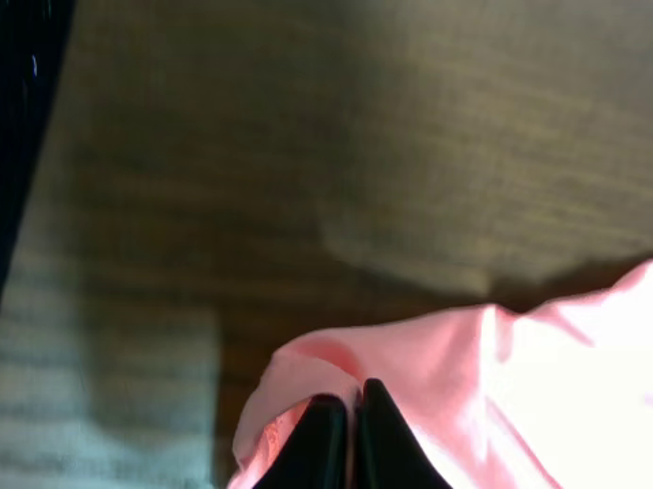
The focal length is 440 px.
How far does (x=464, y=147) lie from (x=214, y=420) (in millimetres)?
108

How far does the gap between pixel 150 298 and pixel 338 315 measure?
0.051 metres

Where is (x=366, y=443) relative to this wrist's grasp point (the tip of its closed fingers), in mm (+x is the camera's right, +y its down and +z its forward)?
(3, -3, -28)

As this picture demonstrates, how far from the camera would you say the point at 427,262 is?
0.135m

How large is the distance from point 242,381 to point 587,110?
142mm

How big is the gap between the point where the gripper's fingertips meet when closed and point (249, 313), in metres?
0.038

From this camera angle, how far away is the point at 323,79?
0.122 meters

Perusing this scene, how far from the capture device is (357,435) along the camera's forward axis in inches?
3.03

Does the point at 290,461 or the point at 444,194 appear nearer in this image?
the point at 290,461

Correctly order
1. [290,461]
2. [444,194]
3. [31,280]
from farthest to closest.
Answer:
[444,194] > [31,280] > [290,461]

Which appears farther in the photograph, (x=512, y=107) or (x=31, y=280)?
(x=512, y=107)

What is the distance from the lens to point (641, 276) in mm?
151

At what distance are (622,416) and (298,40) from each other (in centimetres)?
16.2

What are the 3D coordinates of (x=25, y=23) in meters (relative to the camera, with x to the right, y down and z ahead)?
(-0.067, -0.049, 0.100)

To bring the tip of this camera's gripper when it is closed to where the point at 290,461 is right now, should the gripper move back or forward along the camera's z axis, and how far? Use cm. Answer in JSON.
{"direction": "back", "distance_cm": 3.4}

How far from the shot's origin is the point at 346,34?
0.404 feet

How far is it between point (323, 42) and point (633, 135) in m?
0.117

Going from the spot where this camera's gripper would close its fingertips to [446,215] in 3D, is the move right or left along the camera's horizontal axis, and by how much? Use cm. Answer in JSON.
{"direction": "right", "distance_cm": 3.4}

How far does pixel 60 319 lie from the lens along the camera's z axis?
0.109 m

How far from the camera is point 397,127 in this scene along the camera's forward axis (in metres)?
0.129

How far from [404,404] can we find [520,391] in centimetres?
4.0

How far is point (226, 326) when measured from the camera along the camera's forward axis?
12.0cm

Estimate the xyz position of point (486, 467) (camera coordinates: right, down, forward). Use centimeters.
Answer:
(5.0, 6.9, 13.4)

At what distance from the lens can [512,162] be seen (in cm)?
14.0

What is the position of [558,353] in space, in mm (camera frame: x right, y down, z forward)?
(75, 35, 140)

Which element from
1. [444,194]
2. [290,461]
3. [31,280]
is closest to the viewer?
[290,461]
